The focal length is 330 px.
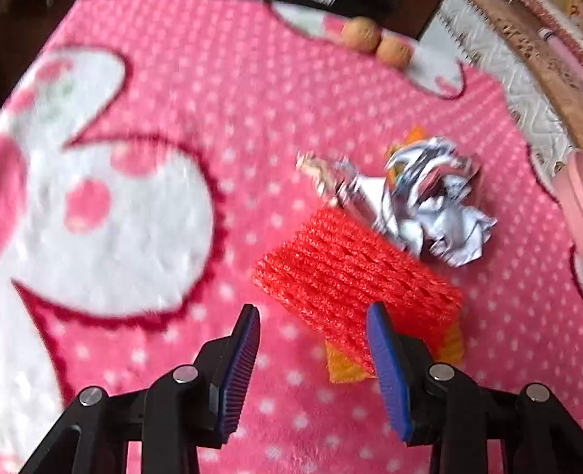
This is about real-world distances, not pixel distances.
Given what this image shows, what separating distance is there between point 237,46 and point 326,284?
0.219 m

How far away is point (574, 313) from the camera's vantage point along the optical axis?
20.1 cm

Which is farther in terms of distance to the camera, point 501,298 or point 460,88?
point 460,88

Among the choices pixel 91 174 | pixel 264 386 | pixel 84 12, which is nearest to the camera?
pixel 264 386

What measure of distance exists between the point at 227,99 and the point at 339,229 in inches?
5.03

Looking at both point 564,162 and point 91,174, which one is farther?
point 564,162

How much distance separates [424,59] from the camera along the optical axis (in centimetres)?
31.3

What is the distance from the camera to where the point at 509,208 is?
0.790 feet

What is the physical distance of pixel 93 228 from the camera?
14.9 cm

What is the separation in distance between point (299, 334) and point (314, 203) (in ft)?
0.252

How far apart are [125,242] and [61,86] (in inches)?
5.73

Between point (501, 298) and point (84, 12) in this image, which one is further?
point (84, 12)

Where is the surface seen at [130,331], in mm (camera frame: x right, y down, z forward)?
(-73, 42, 132)

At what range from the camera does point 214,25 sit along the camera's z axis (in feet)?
0.817

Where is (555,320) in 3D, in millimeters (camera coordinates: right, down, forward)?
(210, 69, 195)

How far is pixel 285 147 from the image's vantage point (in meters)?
0.205

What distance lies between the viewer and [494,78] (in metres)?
0.343

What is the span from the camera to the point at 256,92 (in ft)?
0.729

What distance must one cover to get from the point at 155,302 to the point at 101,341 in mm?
33

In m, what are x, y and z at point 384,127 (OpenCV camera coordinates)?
(0.072, -0.086, 0.242)

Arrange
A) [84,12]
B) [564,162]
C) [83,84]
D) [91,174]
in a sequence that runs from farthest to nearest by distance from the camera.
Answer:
[564,162] → [84,12] → [83,84] → [91,174]

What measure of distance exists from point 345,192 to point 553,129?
2.348 ft

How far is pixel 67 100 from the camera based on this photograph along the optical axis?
17.8 centimetres
